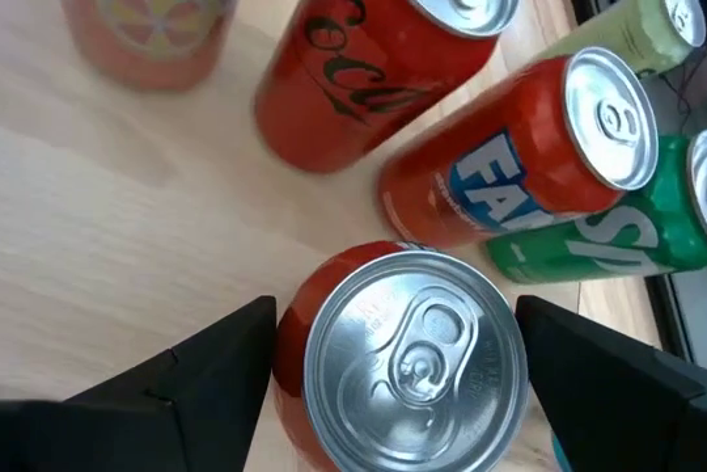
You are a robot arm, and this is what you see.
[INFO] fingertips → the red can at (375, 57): 79 mm
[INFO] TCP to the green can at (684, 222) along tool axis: 73 mm
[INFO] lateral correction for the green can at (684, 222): Right
